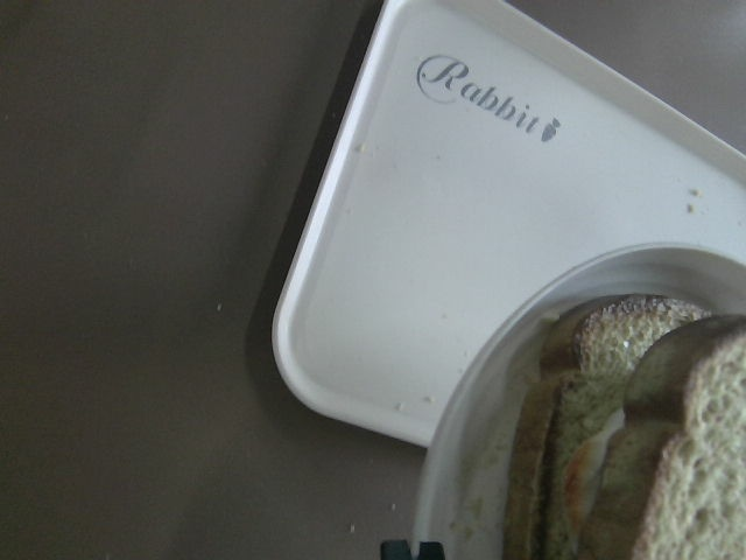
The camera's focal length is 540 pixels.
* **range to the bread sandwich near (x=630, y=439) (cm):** 14.2
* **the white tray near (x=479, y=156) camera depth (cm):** 28.1
